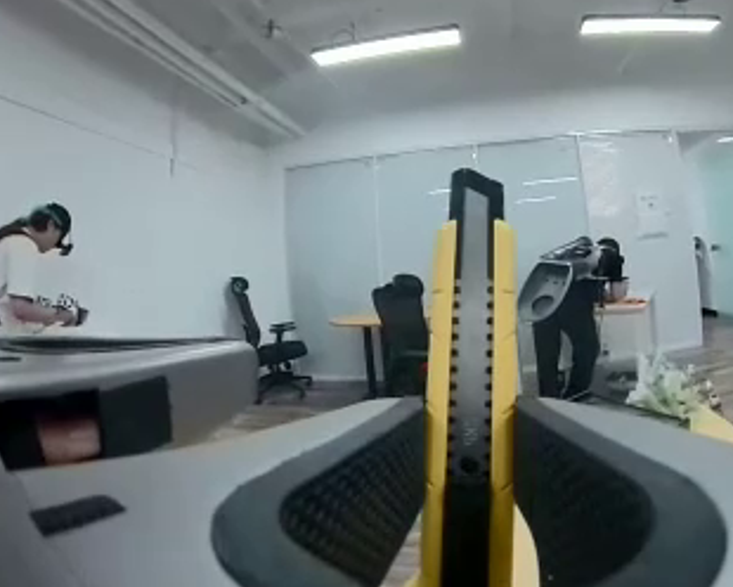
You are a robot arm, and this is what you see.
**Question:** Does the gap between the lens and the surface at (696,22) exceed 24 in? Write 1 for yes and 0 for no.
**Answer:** 1

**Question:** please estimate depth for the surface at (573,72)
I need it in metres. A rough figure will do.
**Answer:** approximately 2.72 m

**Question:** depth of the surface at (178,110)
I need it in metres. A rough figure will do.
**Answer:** approximately 2.75 m

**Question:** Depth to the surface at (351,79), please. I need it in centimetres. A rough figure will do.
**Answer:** approximately 351 cm

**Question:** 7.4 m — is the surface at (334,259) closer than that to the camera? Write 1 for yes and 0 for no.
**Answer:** 1

